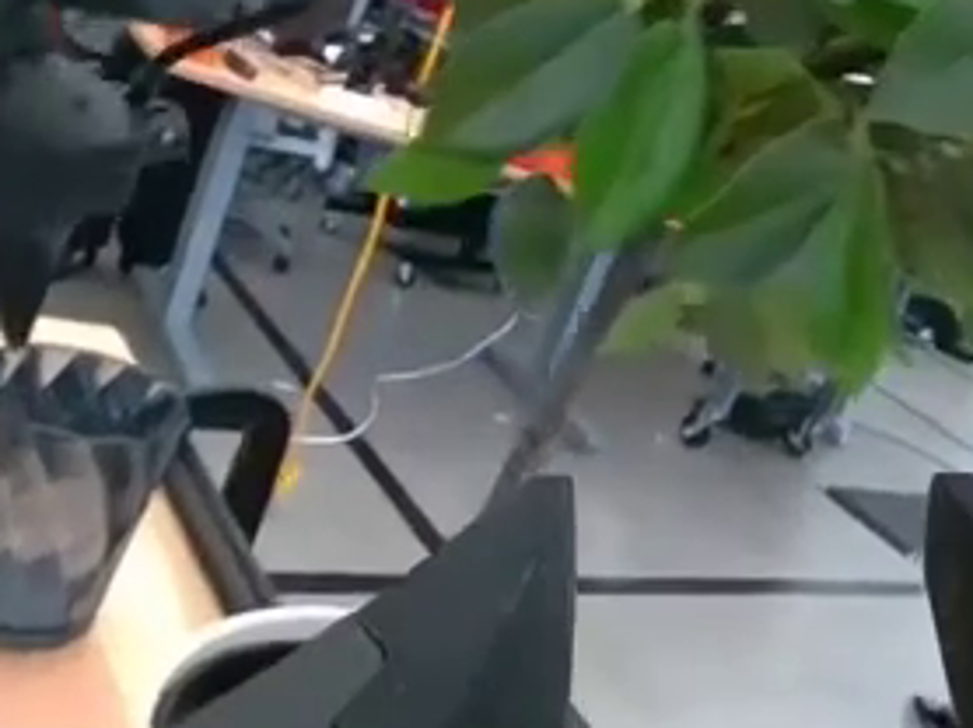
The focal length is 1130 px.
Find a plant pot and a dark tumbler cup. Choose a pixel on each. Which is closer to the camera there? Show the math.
Plant pot: at (250, 635), depth: about 34.0 cm
Dark tumbler cup: at (78, 425), depth: about 49.9 cm
Comparison: 34.0 < 49.9
Closer to the camera: plant pot
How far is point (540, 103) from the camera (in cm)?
20.4
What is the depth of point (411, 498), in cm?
269.8
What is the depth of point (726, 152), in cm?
21.1
